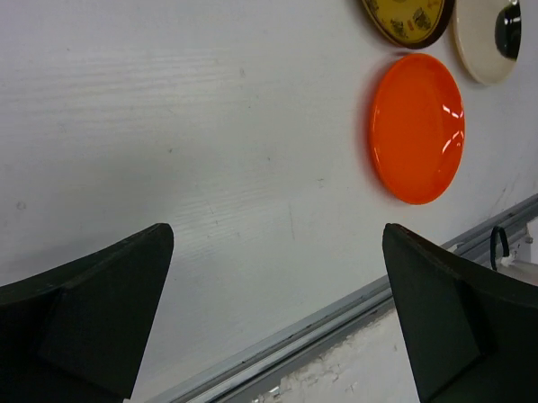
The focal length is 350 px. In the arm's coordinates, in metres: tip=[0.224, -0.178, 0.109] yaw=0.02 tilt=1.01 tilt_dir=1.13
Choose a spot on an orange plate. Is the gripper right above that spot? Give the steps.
Orange plate: at (416, 117)
Where the gripper would land: (191, 213)
Offset right in the image ≈ 0.236 m
Offset up in the image ≈ 0.088 m
Image right, in the arm's axes = (cos(yaw), sin(yaw)) = (cos(0.02), sin(0.02)) = (1.000, 0.020)
Image up, in the arm's axes = (-sin(yaw), cos(yaw)) = (-0.020, 1.000)
Move = offset right × image right + offset up × image up = 0.236 × (1.000, 0.020) + 0.088 × (-0.020, 1.000) = (0.234, 0.093) m
New position = tip + move = (0.224, -0.178) + (0.234, 0.093) = (0.458, -0.085) m
Length of the move = √(0.234² + 0.093²) = 0.252 m
Lined up (within 0.02 m)? 0.252 ≥ 0.02, so no
